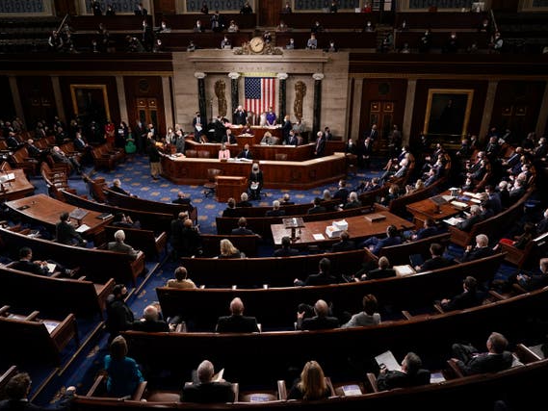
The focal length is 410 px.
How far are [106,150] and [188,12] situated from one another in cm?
766

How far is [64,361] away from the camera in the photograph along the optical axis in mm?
4765

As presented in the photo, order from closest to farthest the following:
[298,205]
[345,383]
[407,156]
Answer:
1. [345,383]
2. [298,205]
3. [407,156]

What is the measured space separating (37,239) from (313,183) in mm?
7606

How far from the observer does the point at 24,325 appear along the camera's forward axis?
14.3ft

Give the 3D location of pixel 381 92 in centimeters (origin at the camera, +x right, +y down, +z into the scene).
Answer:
(401, -419, 1513)

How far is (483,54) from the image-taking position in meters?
13.7

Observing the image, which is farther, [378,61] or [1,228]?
[378,61]

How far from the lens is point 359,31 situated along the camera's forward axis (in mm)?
15778

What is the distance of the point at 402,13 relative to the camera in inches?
631

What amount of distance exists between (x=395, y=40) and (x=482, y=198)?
31.5 ft

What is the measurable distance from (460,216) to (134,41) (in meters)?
14.0

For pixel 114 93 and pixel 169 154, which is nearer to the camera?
pixel 169 154

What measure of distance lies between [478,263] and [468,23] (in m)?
13.6

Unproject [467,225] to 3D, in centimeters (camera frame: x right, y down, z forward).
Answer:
(346, 36, 728)

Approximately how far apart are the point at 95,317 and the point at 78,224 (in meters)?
2.40

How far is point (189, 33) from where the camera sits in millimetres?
15879

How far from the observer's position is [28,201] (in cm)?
840

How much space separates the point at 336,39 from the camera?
15.2 m

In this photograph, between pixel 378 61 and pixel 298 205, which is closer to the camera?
pixel 298 205

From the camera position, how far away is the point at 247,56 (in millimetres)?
14883

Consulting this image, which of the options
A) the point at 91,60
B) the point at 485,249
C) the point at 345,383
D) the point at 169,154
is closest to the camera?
the point at 345,383

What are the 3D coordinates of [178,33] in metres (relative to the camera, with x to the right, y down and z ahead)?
(-3.77, -6.81, 16.00)
